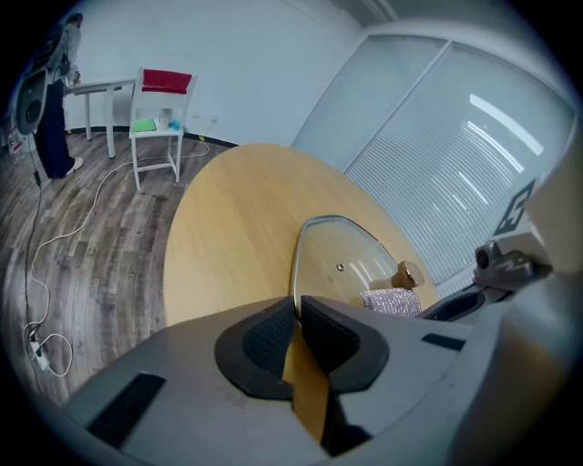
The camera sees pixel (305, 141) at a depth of 153.7 centimeters.
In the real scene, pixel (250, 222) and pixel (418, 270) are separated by 22.4 centimeters, point to point.
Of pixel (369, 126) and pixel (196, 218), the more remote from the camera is pixel (369, 126).
